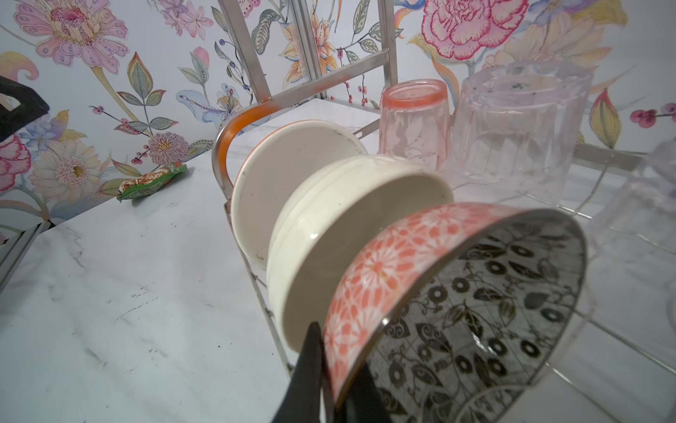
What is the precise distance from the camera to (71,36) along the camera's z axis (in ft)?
1.483

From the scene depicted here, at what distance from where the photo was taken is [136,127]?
1.829 feet

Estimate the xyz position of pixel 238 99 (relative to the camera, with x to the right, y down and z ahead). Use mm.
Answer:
(-251, -260, 658)

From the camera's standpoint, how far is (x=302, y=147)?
0.160 meters

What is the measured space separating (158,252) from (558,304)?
428mm

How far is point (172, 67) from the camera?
21.74 inches

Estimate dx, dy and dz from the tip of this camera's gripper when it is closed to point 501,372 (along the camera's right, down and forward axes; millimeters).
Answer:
(92, 34, 30)

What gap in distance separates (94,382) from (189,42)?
0.609 m

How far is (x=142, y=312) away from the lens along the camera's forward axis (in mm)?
274

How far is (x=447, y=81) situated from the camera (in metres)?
0.418

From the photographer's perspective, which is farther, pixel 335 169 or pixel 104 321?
pixel 104 321

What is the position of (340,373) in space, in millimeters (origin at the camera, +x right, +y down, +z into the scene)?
(3, 44, 64)

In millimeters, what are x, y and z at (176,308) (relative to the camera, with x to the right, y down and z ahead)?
(-171, 114, 267)

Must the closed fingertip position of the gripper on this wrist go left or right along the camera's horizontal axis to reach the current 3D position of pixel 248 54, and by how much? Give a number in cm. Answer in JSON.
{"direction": "left", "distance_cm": 6.8}

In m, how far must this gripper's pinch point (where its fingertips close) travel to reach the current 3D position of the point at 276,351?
0.142

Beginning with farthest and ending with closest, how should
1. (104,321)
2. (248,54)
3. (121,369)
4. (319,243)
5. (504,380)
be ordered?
(104,321) > (121,369) > (248,54) > (504,380) > (319,243)

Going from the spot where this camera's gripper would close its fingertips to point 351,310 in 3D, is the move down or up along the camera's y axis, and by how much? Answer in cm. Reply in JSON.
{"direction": "up", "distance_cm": 1.8}

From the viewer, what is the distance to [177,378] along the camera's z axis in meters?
0.210

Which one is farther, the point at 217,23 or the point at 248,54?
the point at 217,23

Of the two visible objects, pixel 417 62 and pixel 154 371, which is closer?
pixel 154 371

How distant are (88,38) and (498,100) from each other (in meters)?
0.703

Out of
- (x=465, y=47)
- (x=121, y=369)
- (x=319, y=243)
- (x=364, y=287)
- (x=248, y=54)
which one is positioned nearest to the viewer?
(x=364, y=287)

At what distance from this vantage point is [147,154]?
59.0 centimetres

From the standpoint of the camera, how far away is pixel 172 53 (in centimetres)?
54.2

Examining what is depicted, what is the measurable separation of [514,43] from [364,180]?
0.375 metres

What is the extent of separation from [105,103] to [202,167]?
23.9 cm

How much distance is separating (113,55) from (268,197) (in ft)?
1.964
